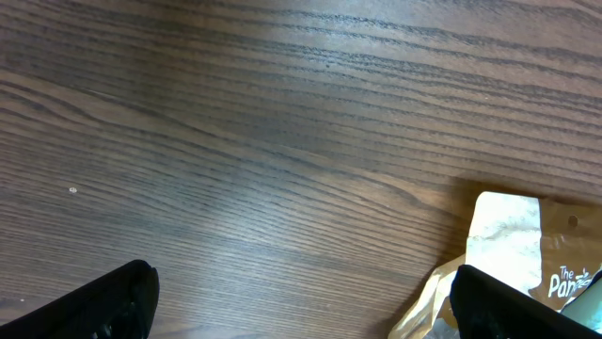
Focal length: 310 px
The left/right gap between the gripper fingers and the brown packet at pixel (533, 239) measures 13.9 cm right.
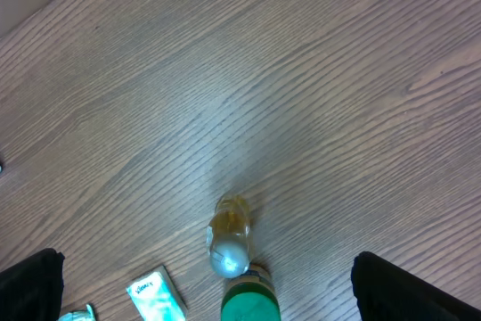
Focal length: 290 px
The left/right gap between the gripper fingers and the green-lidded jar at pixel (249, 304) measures 3.7 cm right.
